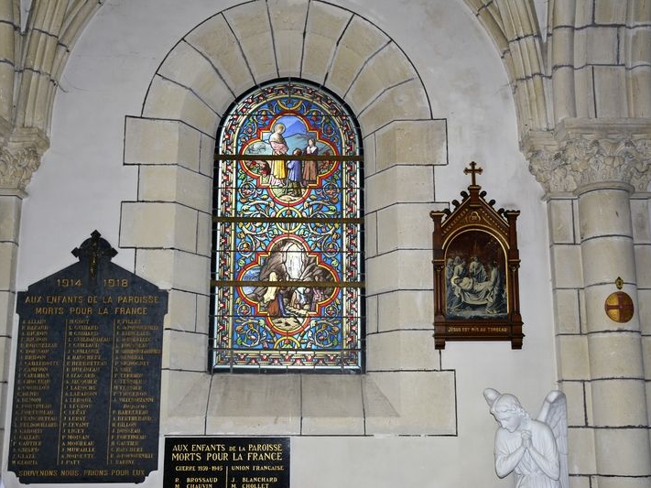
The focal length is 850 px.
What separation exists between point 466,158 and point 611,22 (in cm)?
159

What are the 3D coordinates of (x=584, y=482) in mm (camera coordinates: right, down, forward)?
(1981, 1820, 6494)

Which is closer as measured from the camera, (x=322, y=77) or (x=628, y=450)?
(x=628, y=450)

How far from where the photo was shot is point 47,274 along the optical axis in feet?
22.7

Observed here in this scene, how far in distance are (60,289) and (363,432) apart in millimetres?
2691

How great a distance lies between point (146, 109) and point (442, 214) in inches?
105

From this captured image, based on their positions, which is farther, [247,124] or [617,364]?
[247,124]

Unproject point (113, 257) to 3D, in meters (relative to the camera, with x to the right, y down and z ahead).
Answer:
(-1.73, 0.11, 6.97)

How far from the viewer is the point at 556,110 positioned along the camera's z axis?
6.92 metres

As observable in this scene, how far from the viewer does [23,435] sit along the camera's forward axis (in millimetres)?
6591

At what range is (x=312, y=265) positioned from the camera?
7.63 m

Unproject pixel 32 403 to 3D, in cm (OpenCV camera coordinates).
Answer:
(-228, 124, 665)

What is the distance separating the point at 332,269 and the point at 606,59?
2909 millimetres

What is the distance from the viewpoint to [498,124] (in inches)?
288

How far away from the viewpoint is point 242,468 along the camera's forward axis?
666 cm

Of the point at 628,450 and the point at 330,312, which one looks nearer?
the point at 628,450

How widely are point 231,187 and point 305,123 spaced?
0.95 m

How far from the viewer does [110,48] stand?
743 cm

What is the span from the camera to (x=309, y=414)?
6.79 meters

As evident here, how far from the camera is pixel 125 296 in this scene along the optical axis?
22.6 feet

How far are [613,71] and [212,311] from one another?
3.92 meters
